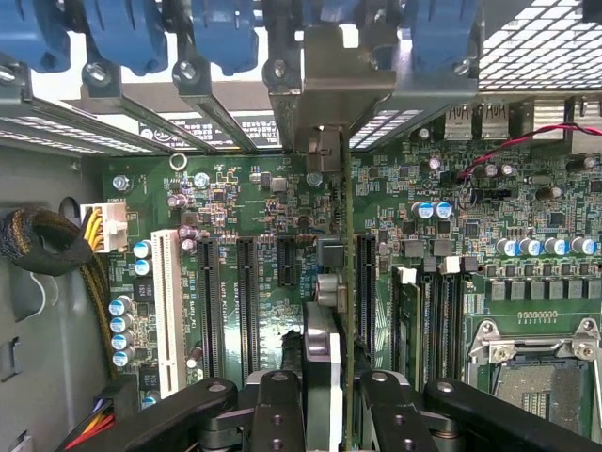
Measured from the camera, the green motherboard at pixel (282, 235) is 0.192 meters away.
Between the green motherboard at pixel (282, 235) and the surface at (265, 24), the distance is 0.125 meters.
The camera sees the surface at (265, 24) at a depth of 0.076 meters.
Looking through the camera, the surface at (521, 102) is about 0.165 meters away.
